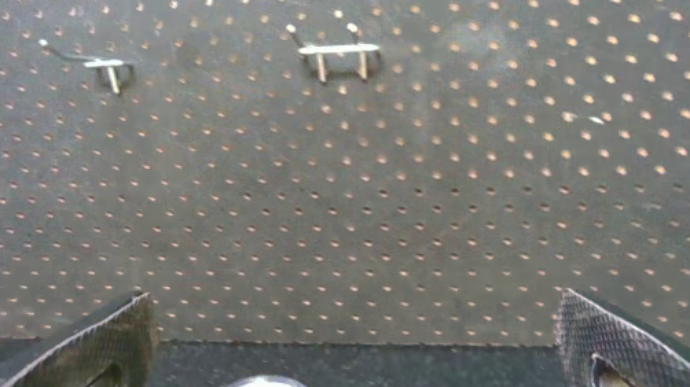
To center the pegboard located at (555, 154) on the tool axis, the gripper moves 5.2 in to the right and 2.7 in down.
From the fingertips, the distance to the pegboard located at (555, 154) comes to 9.9 in.
